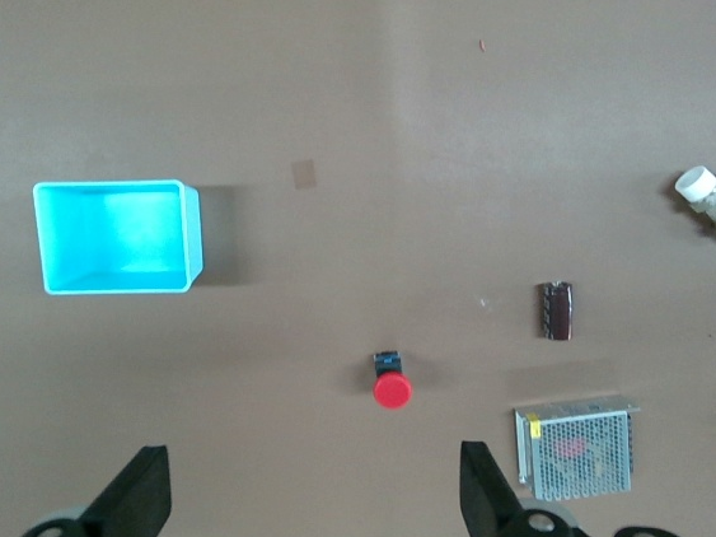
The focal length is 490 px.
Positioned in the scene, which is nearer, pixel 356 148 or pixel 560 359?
pixel 356 148

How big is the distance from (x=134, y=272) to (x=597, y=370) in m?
0.544

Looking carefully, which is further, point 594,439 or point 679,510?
point 679,510

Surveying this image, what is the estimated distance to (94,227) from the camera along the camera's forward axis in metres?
0.536

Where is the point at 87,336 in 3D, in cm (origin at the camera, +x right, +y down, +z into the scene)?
(-31.0, 7.8, 55.6)

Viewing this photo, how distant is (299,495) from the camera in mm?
592

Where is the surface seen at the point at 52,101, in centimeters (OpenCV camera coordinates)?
(-32.6, -17.9, 51.6)

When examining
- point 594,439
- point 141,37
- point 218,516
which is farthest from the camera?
point 218,516

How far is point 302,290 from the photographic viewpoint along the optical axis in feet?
1.821

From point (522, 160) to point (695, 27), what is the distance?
0.225 metres

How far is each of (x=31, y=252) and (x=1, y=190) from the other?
0.073m

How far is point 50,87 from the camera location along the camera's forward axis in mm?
514

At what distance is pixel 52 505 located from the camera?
1.916 feet

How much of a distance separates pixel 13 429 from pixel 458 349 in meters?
0.531

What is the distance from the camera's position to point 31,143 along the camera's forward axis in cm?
52.2

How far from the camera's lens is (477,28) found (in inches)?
20.42

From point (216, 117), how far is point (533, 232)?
369 mm

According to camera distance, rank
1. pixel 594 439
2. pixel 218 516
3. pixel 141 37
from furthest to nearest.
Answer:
pixel 218 516, pixel 594 439, pixel 141 37

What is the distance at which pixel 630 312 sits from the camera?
22.42 inches

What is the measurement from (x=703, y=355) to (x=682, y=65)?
32.9cm

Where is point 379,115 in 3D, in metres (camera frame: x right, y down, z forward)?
(0.023, -0.164, 0.529)

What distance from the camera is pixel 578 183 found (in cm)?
54.6

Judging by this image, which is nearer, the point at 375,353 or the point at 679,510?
the point at 375,353
